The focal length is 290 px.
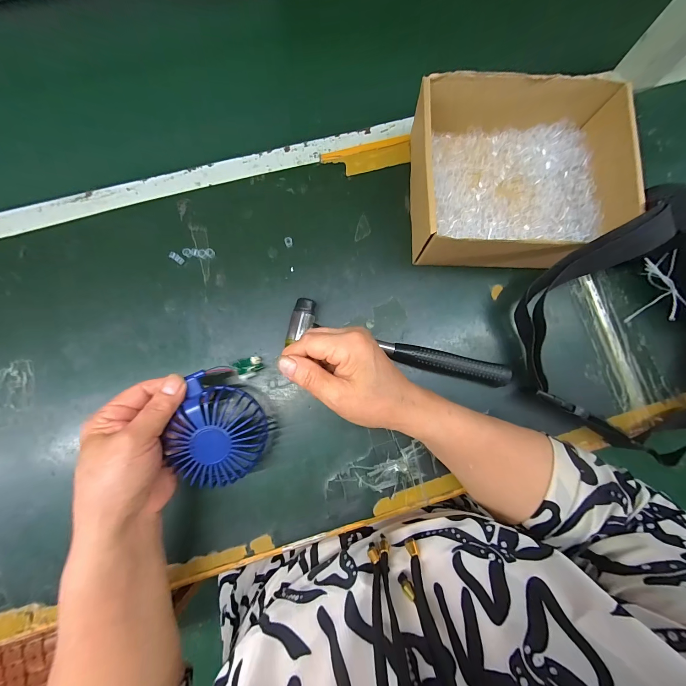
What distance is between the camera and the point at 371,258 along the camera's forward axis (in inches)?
13.21

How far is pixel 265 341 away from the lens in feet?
1.049

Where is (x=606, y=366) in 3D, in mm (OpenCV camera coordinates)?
(292, 26, 325)

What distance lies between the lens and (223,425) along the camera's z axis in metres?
0.251

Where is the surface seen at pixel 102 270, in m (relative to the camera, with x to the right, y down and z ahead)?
(-0.262, -0.079, 0.319)

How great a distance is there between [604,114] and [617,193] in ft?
0.309

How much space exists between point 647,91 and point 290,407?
1.993 feet

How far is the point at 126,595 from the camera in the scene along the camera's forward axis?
0.214 metres

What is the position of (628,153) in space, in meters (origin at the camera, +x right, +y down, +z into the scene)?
(0.280, -0.186, 0.287)

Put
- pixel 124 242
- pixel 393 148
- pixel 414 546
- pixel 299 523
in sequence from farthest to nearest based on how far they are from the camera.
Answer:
pixel 393 148, pixel 124 242, pixel 299 523, pixel 414 546

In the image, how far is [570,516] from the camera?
23.4 centimetres

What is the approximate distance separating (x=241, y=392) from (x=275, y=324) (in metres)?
0.084

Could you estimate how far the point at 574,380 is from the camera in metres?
0.324

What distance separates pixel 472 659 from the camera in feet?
0.599

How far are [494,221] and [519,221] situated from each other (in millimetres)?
37

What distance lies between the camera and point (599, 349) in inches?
12.89

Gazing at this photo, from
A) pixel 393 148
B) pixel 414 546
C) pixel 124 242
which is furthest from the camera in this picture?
pixel 393 148

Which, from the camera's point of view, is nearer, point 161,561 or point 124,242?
point 161,561

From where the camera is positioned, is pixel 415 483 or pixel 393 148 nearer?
pixel 415 483

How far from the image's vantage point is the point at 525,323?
303 mm

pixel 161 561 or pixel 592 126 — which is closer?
pixel 161 561

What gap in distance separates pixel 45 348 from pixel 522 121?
580 millimetres

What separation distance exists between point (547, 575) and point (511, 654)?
5.3cm
